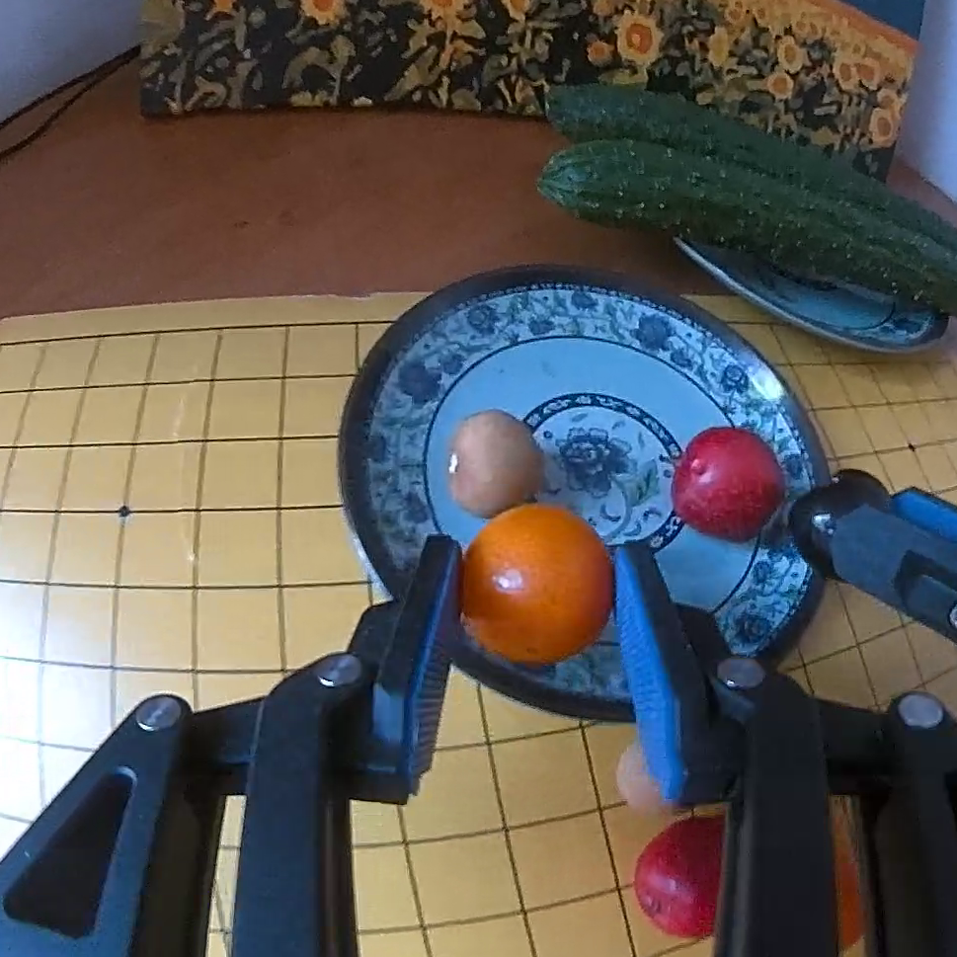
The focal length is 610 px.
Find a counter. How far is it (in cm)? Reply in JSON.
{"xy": [262, 220], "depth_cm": 22.6}
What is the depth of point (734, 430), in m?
0.16
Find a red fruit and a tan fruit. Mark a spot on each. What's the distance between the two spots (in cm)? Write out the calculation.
Red fruit: pixel (726, 482), depth ≈ 15.3 cm
Tan fruit: pixel (496, 474), depth ≈ 14.6 cm
Gap in the image plane ≈ 6.0 cm
Depth gap = 15.3 − 14.6 = 0.7 cm
Total distance = √(gap in the image plane² + depth gap²) = √(6.0² + 0.7²) = 6.0 cm
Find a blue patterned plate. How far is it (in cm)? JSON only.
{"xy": [400, 408], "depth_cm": 17.1}
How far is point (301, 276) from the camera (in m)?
0.21
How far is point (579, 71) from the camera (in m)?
0.30
